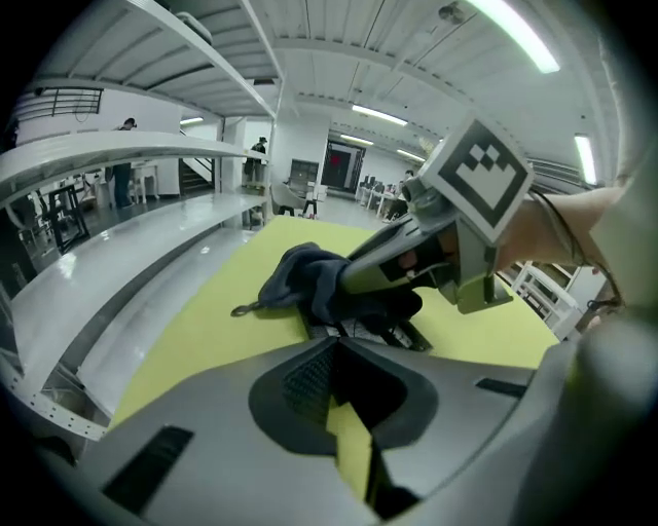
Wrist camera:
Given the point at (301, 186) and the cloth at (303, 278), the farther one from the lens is the point at (301, 186).
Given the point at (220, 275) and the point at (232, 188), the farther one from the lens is the point at (232, 188).
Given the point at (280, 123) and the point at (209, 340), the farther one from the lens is the point at (280, 123).
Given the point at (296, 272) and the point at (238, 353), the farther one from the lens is the point at (296, 272).
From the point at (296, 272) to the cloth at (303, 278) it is 1.1 cm.
